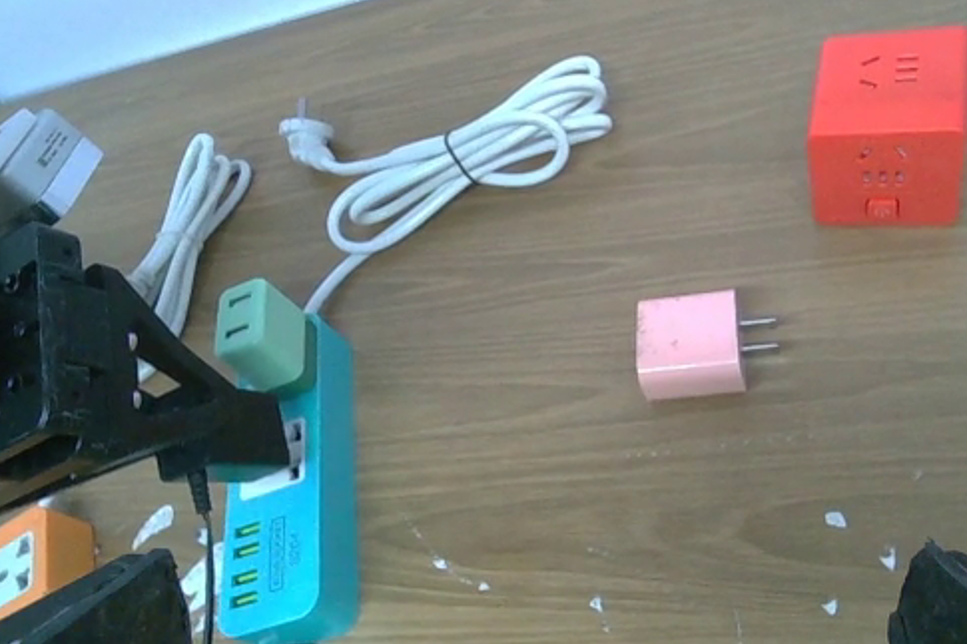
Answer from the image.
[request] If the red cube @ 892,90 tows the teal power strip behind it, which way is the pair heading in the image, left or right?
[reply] Right
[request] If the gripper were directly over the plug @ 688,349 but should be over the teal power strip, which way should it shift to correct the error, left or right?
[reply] Left
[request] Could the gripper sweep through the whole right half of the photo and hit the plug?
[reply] Yes
